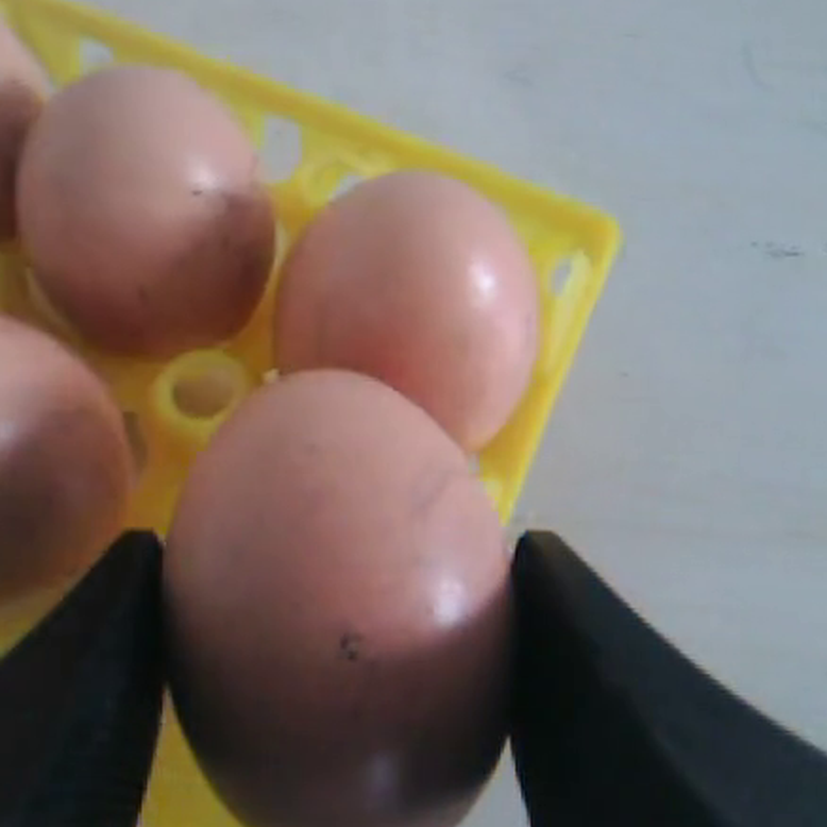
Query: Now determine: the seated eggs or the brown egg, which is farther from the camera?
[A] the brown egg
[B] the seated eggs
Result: [B]
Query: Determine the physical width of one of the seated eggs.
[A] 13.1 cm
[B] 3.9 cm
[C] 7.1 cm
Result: [B]
